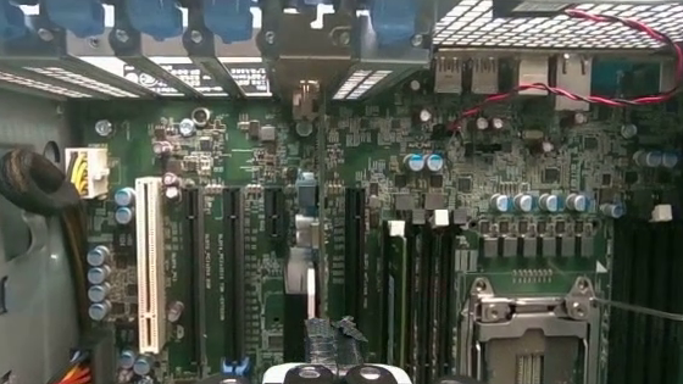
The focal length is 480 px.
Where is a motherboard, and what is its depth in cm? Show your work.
Location: (433, 228)
Edges: (89, 233), (612, 245)
Apparent size = sqrt((612 - 89)^2 + (245 - 233)^2) = 523 px
True size ≈ 27.2 cm
Distance from the camera = focal length * true size / apparent size = 480 * 27.2 / 523 = 25.0 cm
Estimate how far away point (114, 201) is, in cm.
24.0
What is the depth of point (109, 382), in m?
0.233
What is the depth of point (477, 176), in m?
0.248
